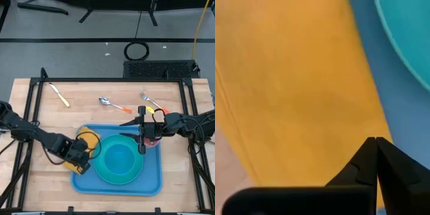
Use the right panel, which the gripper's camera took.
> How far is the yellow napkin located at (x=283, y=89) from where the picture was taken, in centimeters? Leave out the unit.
16.2
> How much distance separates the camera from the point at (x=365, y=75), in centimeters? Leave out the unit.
16.0
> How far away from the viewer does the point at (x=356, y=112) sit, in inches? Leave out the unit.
6.5
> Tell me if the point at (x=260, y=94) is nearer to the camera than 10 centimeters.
No.
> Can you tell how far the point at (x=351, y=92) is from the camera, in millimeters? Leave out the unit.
162
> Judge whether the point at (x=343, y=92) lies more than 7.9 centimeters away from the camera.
Yes.
